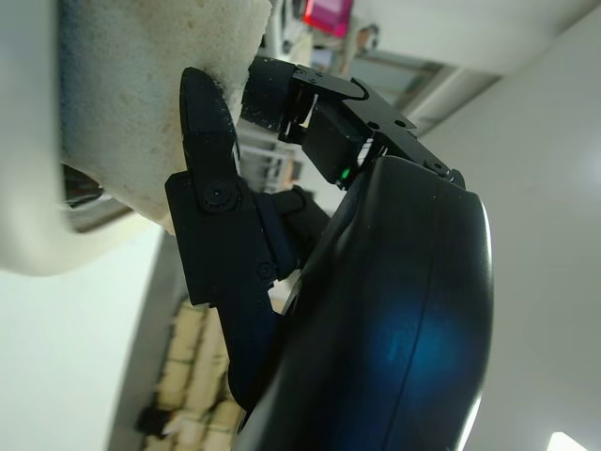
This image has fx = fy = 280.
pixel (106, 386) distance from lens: 0.5 meters
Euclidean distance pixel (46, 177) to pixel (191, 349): 3.4 meters
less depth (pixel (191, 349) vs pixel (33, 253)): pixel (33, 253)
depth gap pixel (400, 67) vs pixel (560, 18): 1.3 meters
